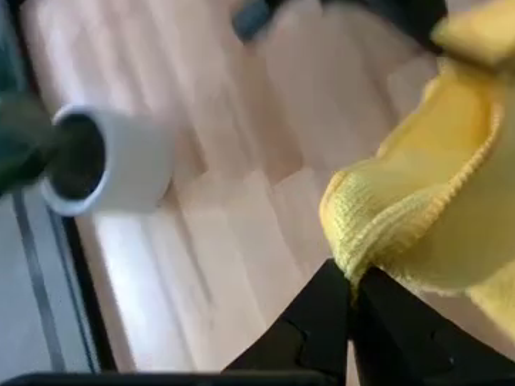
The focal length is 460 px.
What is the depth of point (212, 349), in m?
0.417
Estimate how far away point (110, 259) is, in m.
0.479
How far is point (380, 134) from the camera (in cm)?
35.9
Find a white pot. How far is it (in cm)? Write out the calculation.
Pixel: (130, 190)
Endpoints: (100, 209), (118, 112)
Size in pixels = √((118 - 100)² + (209 - 112)²) = 99 px
True size ≈ 8.7 cm
Depth = focal length · true size / size in pixels = 460 · 8.7 / 99 = 40.4 cm
